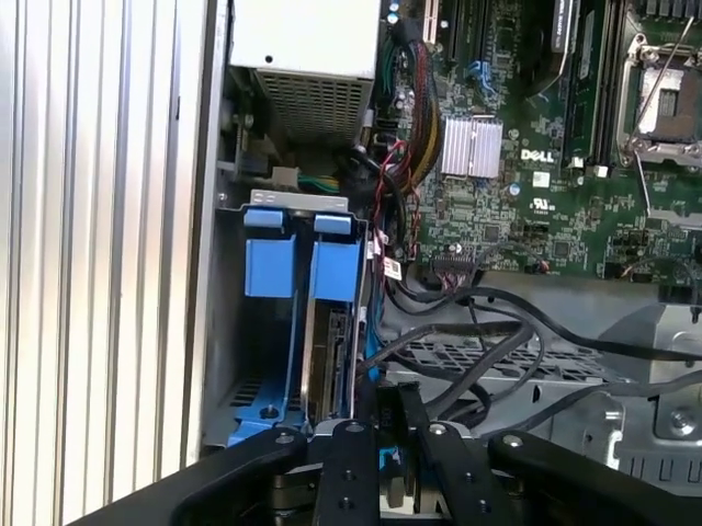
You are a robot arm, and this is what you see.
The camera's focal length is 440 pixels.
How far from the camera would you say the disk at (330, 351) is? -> 0.21 metres
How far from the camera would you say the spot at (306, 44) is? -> 0.18 metres
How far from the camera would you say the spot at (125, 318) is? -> 0.34 metres
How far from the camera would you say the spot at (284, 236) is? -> 0.20 metres
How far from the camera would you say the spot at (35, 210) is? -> 0.33 metres
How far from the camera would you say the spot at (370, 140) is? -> 0.33 metres
